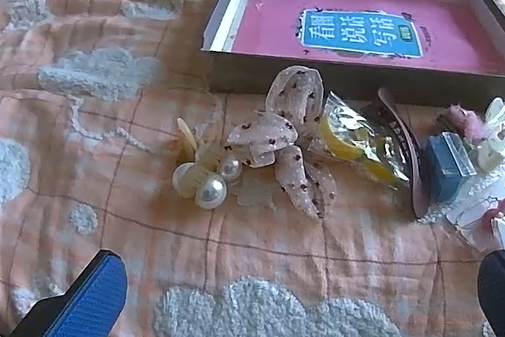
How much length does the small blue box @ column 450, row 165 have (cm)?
Roughly 5.0 centimetres
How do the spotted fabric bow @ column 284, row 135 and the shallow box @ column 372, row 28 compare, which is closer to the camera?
The spotted fabric bow
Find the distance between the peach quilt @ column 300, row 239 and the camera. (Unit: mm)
Roughly 274 millimetres
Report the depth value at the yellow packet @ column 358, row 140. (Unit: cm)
Roughly 30.3 centimetres
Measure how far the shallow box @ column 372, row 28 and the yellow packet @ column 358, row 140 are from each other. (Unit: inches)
Roughly 7.4 inches
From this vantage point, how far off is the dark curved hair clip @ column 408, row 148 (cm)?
Roughly 30.5 centimetres
